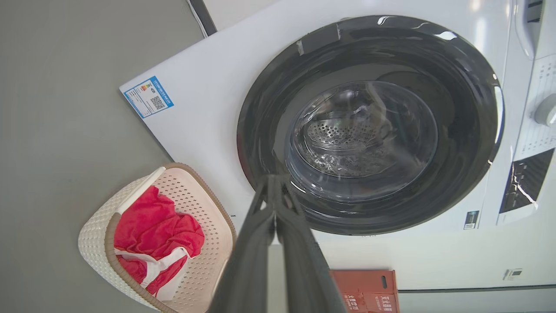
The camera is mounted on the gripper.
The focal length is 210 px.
which nearer the point at (432, 23) vs the point at (436, 230) ... the point at (432, 23)
the point at (346, 68) camera range ... 39.5 cm
the point at (153, 42) observed depth ... 66.0 cm
the point at (273, 77) distance from viewpoint ... 42.2 cm
